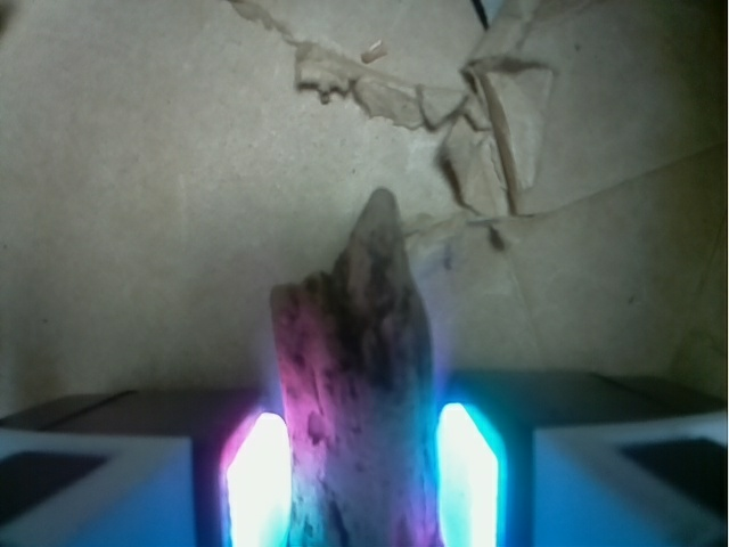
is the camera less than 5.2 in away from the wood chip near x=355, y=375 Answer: yep
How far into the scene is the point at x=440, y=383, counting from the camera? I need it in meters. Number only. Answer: 0.062
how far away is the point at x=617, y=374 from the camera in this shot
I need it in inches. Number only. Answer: 2.5
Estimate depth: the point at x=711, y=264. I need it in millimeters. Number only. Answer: 61
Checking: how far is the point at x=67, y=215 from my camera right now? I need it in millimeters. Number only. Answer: 58
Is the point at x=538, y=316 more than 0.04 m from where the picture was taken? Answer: yep
